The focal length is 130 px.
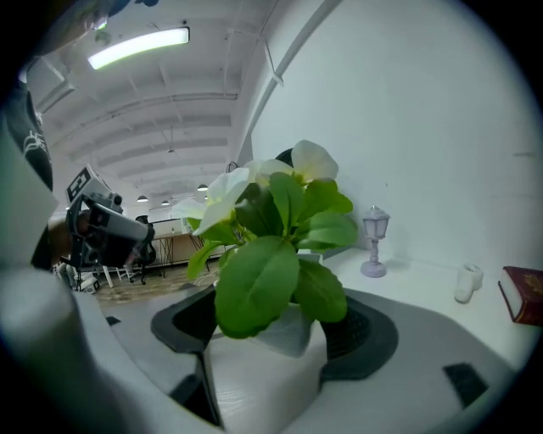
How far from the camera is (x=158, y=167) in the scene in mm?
3402

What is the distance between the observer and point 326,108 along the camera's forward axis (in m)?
0.505

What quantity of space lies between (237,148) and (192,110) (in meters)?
1.473

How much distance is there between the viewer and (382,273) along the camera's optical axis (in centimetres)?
26.5

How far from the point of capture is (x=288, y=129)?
85.7 cm

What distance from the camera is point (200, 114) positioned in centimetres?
227.3

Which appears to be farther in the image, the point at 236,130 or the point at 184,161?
the point at 184,161

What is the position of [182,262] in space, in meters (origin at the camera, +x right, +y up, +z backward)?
(-1.722, -0.849, -2.119)

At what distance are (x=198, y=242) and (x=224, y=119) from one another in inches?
116.96

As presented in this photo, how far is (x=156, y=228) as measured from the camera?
1924 millimetres

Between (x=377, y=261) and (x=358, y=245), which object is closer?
(x=377, y=261)

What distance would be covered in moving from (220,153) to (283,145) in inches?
155.79

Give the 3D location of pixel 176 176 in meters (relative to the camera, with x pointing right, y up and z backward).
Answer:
(-3.499, 1.532, -3.923)

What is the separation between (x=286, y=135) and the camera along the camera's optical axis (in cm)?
89.3

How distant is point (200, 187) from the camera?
418.4cm

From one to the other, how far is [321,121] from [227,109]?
9.652 ft

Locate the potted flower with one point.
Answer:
(272, 272)

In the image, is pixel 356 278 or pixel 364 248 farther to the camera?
pixel 364 248
